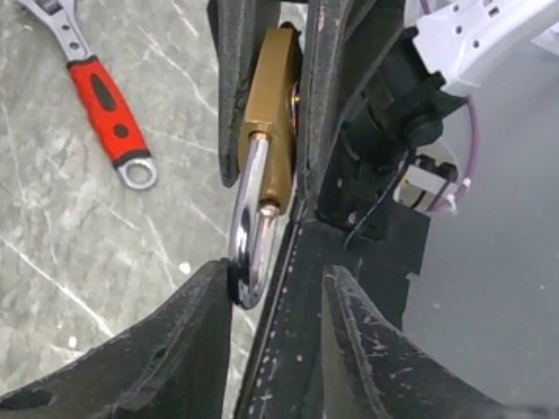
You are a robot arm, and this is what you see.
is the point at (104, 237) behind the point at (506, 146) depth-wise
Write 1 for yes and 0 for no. 0
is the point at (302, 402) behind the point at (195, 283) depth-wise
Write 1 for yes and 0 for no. 1
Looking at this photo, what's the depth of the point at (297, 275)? around 59.5 cm
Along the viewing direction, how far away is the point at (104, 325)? around 52.8 cm
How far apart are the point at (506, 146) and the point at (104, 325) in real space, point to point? around 46.9 cm
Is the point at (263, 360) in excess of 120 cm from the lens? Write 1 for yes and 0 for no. 0
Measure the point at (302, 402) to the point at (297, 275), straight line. around 10.8 cm
